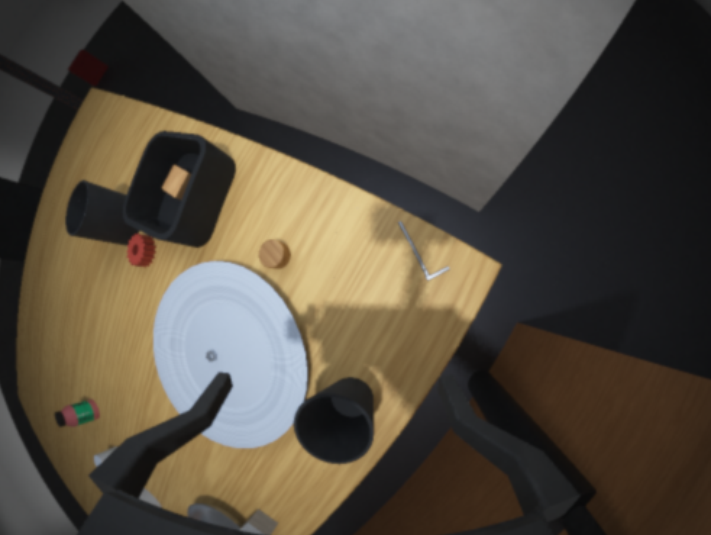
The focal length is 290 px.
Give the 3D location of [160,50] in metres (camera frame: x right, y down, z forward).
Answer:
(-1.337, -1.494, 1.299)

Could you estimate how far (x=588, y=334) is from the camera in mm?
774

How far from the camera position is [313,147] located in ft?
3.285

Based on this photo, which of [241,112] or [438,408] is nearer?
[438,408]

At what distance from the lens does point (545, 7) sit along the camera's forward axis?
0.174 metres

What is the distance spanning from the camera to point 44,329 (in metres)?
0.438

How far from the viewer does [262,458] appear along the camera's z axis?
305 millimetres

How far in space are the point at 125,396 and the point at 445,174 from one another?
2.954 feet

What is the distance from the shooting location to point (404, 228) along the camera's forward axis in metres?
0.292

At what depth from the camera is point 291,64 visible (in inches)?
22.22

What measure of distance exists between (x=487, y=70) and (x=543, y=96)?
0.089 m

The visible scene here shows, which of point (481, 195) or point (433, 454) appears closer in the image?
point (481, 195)

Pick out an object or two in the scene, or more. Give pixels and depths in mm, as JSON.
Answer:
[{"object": "gear", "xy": [145, 250], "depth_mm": 336}, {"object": "cylinder", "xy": [274, 254], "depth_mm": 298}, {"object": "cup", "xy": [338, 422], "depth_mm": 271}, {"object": "cube", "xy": [177, 181], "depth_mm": 313}, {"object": "block", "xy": [259, 524], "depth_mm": 275}, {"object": "hex key", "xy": [419, 257], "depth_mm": 287}]

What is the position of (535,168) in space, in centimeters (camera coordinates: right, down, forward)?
(62.6, -34.1, 85.0)

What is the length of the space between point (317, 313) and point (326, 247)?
0.071 m

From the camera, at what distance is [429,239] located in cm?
29.0

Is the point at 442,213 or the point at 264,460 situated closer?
the point at 264,460

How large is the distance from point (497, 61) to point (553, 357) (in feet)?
1.893
